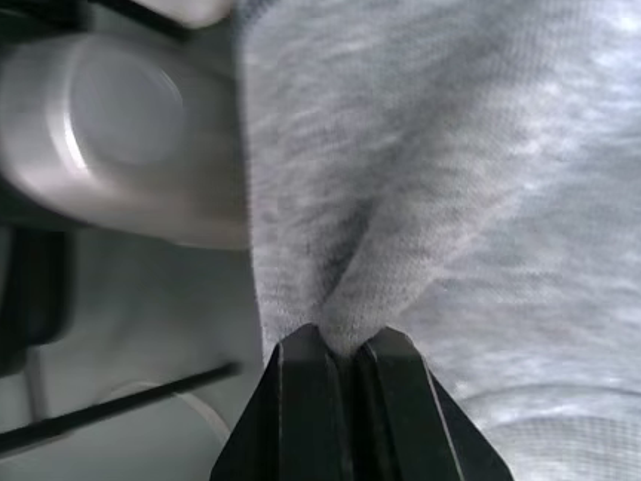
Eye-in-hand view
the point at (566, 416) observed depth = 105 millimetres
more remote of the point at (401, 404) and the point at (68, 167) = The point at (68, 167)
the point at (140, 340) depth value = 807 millimetres
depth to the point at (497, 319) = 101 millimetres
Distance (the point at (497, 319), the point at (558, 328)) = 10 millimetres
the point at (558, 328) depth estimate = 101 millimetres
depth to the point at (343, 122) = 97 millimetres
